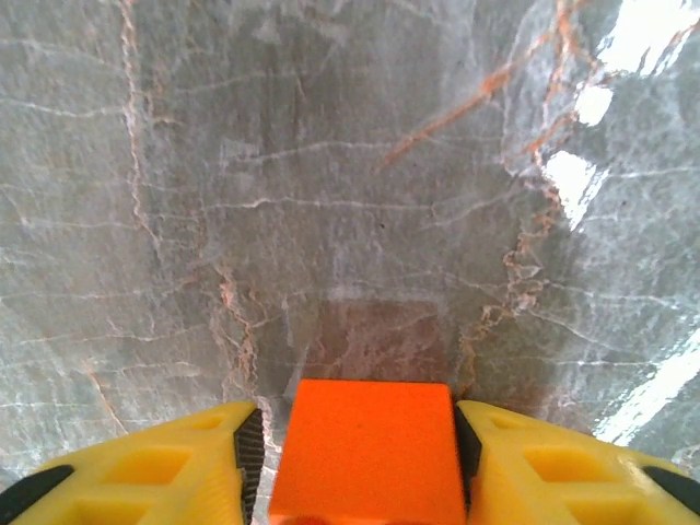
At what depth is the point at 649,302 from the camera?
7.4 centimetres

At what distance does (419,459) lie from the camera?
7.4 centimetres

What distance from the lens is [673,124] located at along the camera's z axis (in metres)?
0.059

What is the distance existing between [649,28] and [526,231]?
31 millimetres

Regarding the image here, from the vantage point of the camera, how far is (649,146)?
61 millimetres

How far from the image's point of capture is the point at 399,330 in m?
0.083

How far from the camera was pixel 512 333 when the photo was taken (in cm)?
8.1

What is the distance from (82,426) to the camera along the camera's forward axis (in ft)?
0.357

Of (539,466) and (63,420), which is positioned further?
(63,420)

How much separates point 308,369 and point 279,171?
0.143 ft

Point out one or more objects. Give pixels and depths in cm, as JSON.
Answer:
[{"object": "small orange brick", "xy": [365, 465], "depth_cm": 7.3}]

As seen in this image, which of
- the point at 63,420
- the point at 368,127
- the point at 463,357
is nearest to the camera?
the point at 368,127

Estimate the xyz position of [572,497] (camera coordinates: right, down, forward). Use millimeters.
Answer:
(29, 32, 56)

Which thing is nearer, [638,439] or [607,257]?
[607,257]

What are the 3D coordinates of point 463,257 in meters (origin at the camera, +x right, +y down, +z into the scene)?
(0.019, 0.000, 0.073)

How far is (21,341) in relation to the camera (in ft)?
0.310

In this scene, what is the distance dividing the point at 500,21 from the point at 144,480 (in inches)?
3.45
